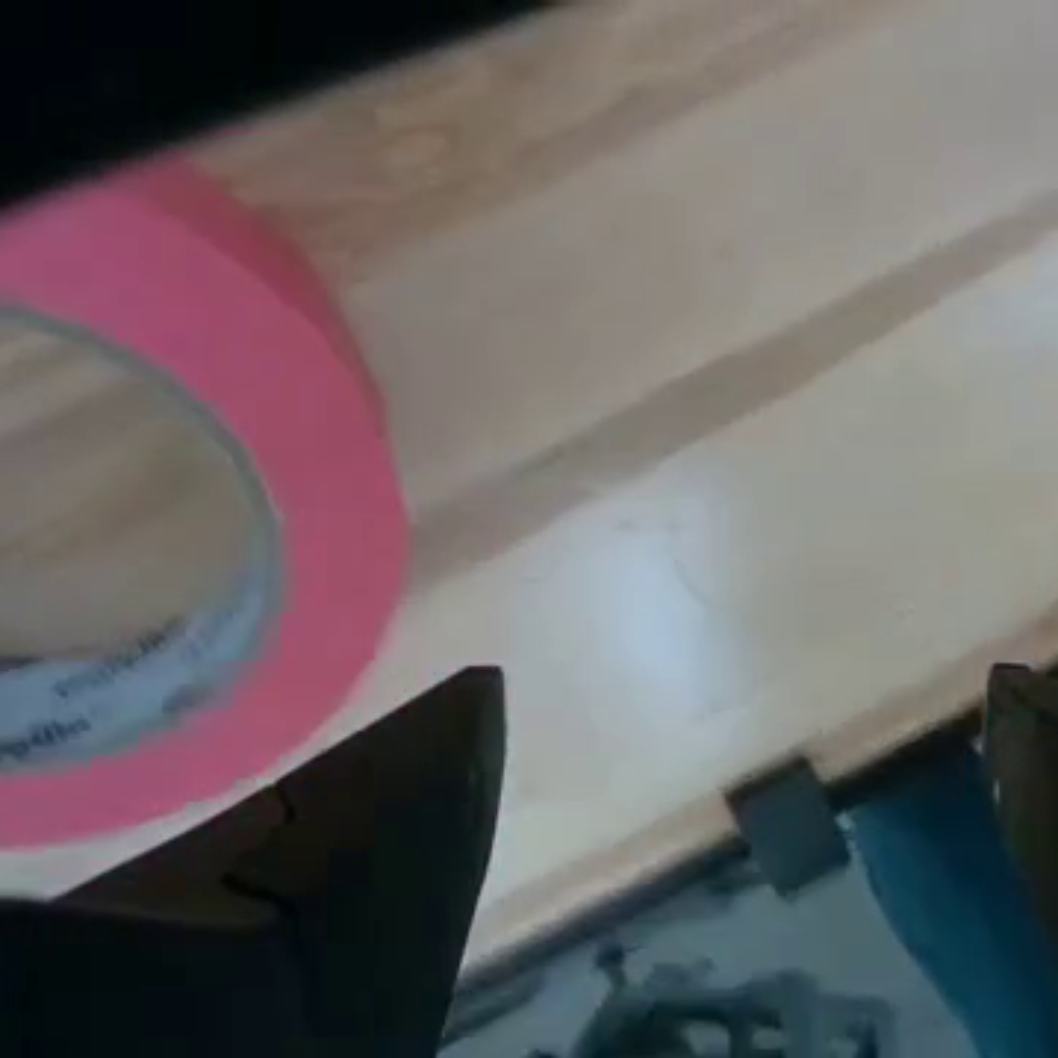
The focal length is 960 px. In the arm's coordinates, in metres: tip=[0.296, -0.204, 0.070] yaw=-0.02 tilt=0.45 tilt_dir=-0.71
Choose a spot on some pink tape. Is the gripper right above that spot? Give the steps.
Pink tape: at (137, 254)
Going straight down, the gripper lands at: (555, 384)
Offset right in the image ≈ -0.058 m
Offset up in the image ≈ 0.039 m
Image right, in the arm's axes = (cos(yaw), sin(yaw)) = (cos(-0.02), sin(-0.02)) = (1.000, -0.020)
Image up, in the arm's axes = (-sin(yaw), cos(yaw)) = (0.020, 1.000)
Move = offset right * image right + offset up * image up = -0.058 * (1.000, -0.020) + 0.039 * (0.020, 1.000) = (-0.057, 0.040) m
New position = tip + move = (0.296, -0.204) + (-0.057, 0.040) = (0.239, -0.164) m
Distance to move = sqrt((-0.057)^2 + 0.040^2) = 0.070 m
Lined up (within 0.02 m)? 0.070 >= 0.02, so no
